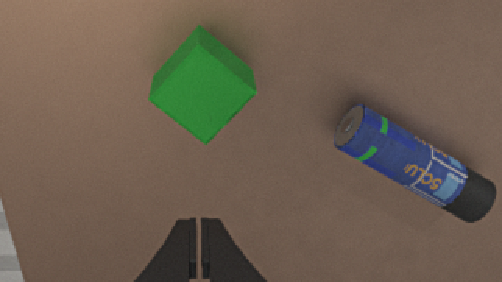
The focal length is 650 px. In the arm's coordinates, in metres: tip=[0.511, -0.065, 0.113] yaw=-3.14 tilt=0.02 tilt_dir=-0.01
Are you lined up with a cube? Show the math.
Cube: at (203, 86)
Going straight down, the gripper lands at: (201, 60)
Error right in the image ≈ 0.000 m
Error up in the image ≈ -0.010 m
Image right, in the arm's axes = (cos(yaw), sin(yaw)) = (cos(-3.14), sin(-3.14)) = (-1.000, -0.002)
Image up, in the arm's axes = (-sin(yaw), cos(yaw)) = (0.002, -1.000)
Move = error right × image right + error up × image up = 0.000 × (-1.000, -0.002) + (-0.010) × (0.002, -1.000) = (0.000, 0.010) m
Target = tip + move = (0.511, -0.065) + (0.000, 0.010) = (0.511, -0.055) m
Distance to move = √(0.000² + 0.010²) = 0.010 m
Lined up (within 0.02 m)? 0.010 < 0.02, so yes
